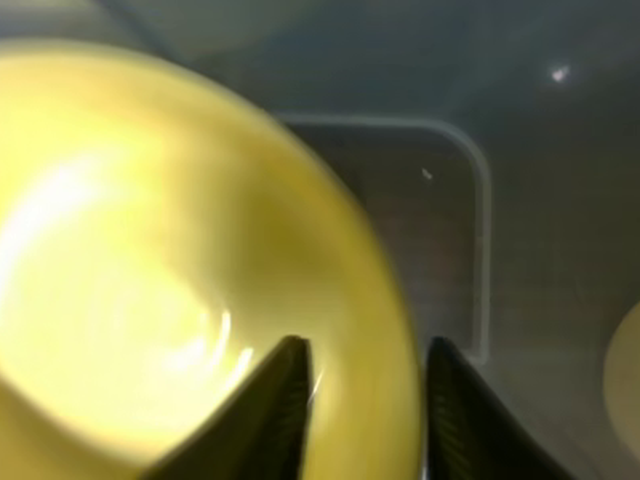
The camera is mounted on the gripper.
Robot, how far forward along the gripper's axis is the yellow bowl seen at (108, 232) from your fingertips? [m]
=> 0.05
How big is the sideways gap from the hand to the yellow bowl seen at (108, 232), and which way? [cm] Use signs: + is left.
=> 7
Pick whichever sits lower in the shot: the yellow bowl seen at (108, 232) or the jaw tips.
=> the jaw tips
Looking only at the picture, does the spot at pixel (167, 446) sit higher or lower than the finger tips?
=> lower
